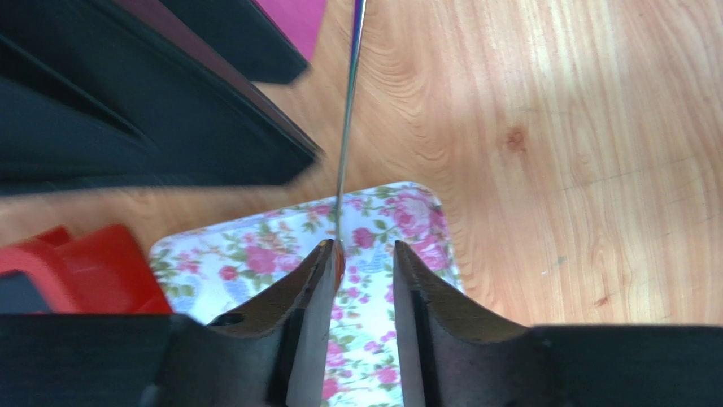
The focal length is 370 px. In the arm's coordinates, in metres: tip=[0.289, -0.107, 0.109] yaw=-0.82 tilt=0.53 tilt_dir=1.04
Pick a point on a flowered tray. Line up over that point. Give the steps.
Flowered tray: at (219, 262)
Where the gripper would land: (389, 187)
Offset right in the picture ≈ -0.127 m
Offset up in the picture ≈ -0.066 m
Picture right, in the arm's axes = (cos(yaw), sin(yaw)) = (cos(-0.82), sin(-0.82)) = (0.682, -0.731)
Picture up, in the arm's axes = (-sin(yaw), cos(yaw)) = (0.731, 0.682)
Move = offset right × picture right + offset up × picture up = -0.127 × (0.682, -0.731) + (-0.066) × (0.731, 0.682) = (-0.135, 0.048) m
Goal = tip + move = (0.289, -0.107) + (-0.135, 0.048) = (0.154, -0.059) m
Distance to move = √((-0.135)² + 0.048²) = 0.143 m
Already lined up (within 0.02 m)? 0.143 ≥ 0.02, so no
